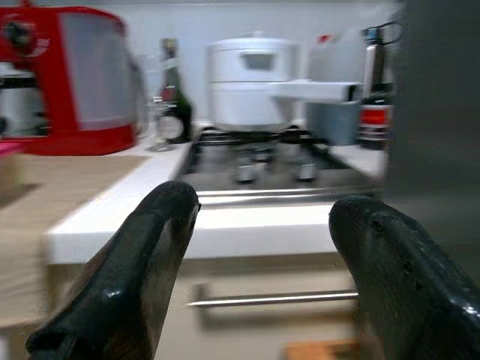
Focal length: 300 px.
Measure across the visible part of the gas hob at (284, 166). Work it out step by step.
Real size ~ 25.8 cm
Edge pixels: (180, 167), (348, 166)
Size in pixels = sqrt((348 - 180)**2 + (167 - 166)**2) = 168 px
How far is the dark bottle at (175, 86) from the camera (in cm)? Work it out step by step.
Real size ~ 24.4 cm
Edge pixels: (173, 39), (178, 143)
Size in pixels = sqrt((178 - 173)**2 + (143 - 39)**2) = 104 px
Distance = focal length * real size / size in pixels = 300 * 24.4 / 104 = 70.4 cm
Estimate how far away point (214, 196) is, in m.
0.358
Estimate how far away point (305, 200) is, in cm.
35.7
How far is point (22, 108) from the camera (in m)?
0.819
